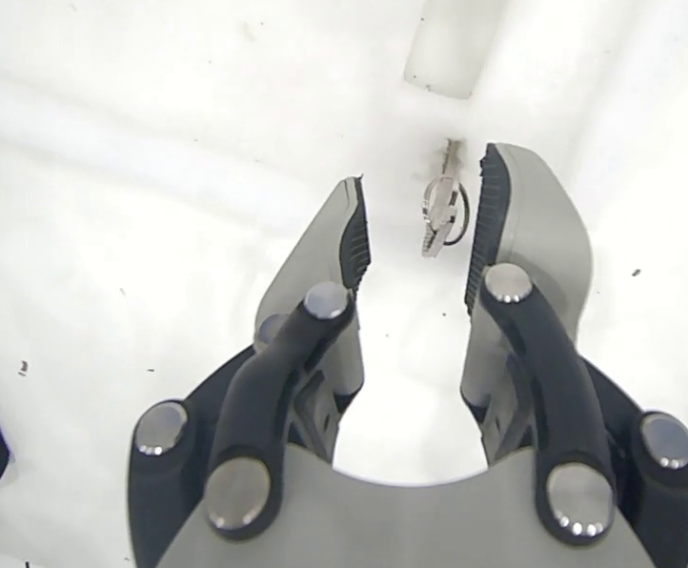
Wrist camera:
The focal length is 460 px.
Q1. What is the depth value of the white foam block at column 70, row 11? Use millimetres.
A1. It's roughly 140 mm from the lens.

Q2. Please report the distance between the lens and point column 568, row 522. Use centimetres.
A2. The camera is 5.8 cm from point column 568, row 522.

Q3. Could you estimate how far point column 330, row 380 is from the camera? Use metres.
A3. It's 0.088 m away.

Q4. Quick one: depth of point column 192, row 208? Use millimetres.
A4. Roughly 211 mm.

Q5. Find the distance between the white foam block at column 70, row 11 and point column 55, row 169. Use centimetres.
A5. ~9.1 cm

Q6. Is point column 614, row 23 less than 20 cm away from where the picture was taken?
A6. yep

